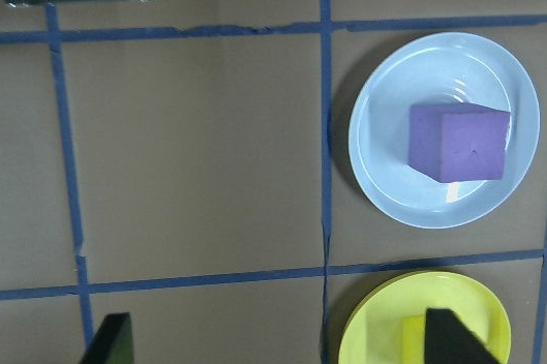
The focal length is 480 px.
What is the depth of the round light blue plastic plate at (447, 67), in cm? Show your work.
True size: about 18.6 cm
Opposite edges: (372, 202), (515, 59)
Size in pixels = sqrt((515 - 372)^2 + (202 - 59)^2) = 202 px
Depth = focal length * true size / size in pixels = 480 * 18.6 / 202 = 44.2 cm
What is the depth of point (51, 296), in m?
0.469
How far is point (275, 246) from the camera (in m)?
0.475
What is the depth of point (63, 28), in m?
0.417
